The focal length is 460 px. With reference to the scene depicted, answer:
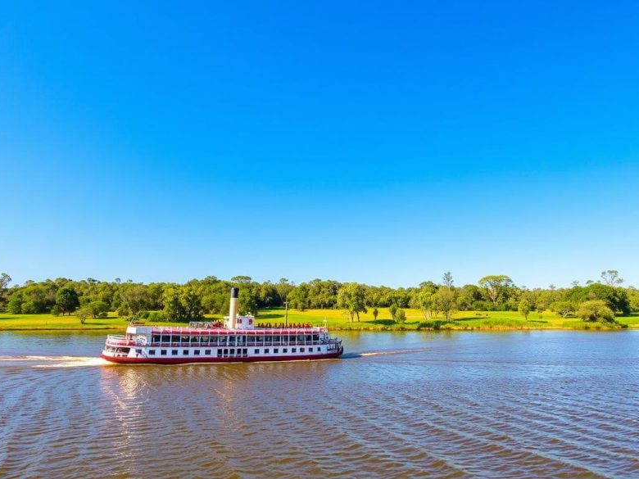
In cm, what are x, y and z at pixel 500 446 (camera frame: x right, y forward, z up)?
(1110, 2765, -1270)

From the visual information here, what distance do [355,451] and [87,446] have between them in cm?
1625

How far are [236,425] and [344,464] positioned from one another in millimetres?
10920

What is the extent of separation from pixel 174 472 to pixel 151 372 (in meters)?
37.6

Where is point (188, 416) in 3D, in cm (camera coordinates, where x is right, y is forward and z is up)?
(-1012, 3541, -1370)

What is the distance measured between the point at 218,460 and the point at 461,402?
77.1ft

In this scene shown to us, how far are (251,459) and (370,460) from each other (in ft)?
21.9

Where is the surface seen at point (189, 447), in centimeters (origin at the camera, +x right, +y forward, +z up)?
(-785, 2780, -1264)

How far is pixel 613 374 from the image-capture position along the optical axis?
55994mm

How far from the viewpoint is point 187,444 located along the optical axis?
2843cm

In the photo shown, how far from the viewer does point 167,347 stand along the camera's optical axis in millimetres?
65491

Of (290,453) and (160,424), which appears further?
(160,424)

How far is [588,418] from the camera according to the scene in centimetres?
3460

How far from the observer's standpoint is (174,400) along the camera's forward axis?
41.1 metres

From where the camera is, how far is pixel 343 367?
64.5 meters

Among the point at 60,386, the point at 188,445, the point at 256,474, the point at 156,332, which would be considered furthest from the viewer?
the point at 156,332

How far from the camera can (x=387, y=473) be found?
23.4 m

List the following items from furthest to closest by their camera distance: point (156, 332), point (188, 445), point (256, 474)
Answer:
point (156, 332) > point (188, 445) > point (256, 474)

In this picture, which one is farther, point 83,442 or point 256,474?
point 83,442

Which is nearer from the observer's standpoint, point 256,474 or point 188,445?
point 256,474

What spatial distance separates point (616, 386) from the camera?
157 feet

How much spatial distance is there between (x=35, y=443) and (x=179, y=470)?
11.0 m

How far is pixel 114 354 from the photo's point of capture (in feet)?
207
